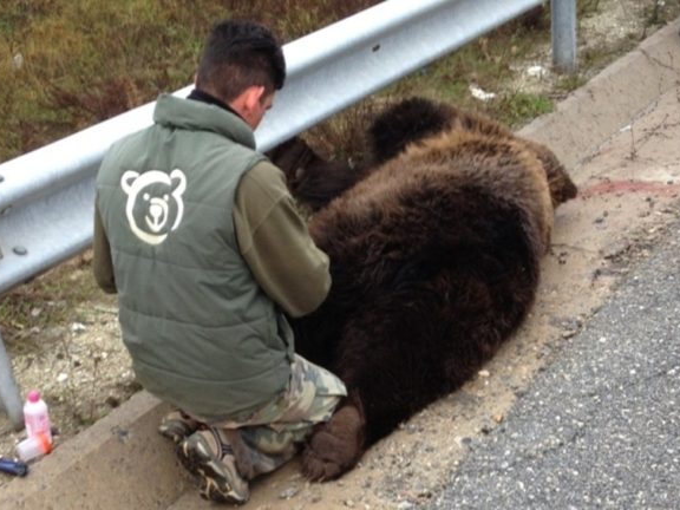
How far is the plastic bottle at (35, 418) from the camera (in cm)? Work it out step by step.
Edge pixels: (33, 390), (41, 439)
Actual span: about 17.7 cm
Span in pixels = sqrt((41 - 33)^2 + (439 - 390)^2) = 50 px
Focal length: about 1100 px
Distance = focal length * actual span / span in pixels = 1100 * 17.7 / 50 = 389.4 cm
